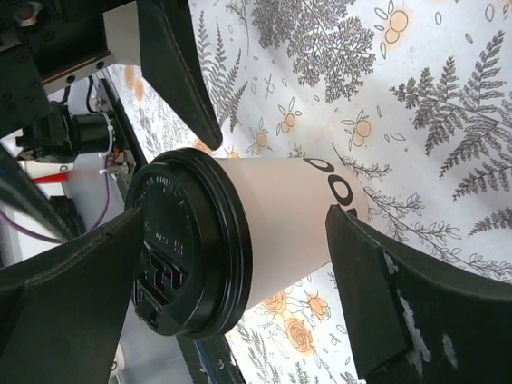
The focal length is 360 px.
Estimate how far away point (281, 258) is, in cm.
16.1
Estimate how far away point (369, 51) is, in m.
0.201
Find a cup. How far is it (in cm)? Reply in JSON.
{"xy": [235, 233], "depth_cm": 14.2}
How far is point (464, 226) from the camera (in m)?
0.172
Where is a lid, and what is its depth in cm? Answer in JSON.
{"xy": [193, 283], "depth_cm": 14.4}
